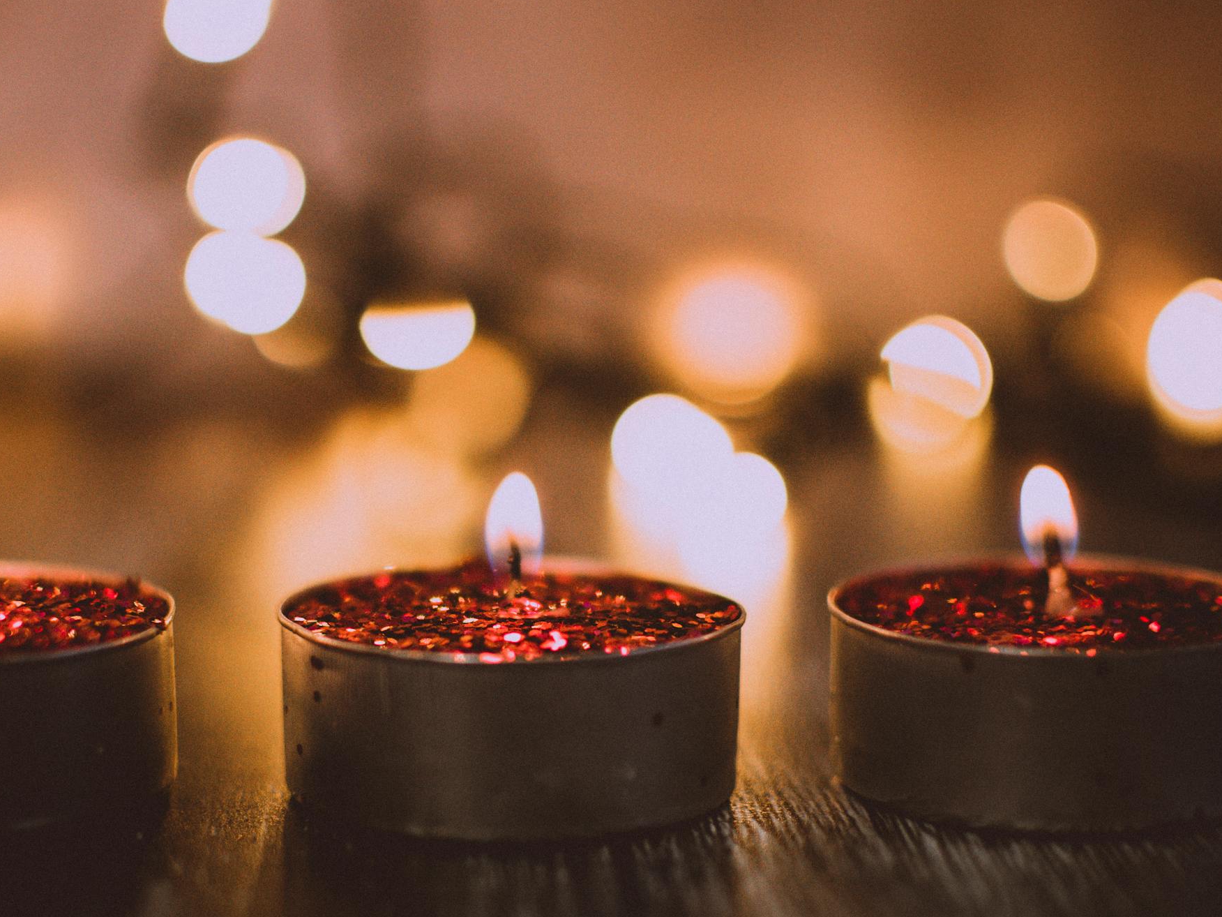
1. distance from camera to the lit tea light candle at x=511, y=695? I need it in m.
That's 0.170 m.
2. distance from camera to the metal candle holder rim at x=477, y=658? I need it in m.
That's 0.170 m.
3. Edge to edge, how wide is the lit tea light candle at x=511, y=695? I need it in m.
Approximately 0.038 m.
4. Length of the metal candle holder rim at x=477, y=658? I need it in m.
Looks like 0.038 m.
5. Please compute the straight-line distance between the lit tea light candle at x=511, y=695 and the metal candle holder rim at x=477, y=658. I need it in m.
Looks like 0.004 m.
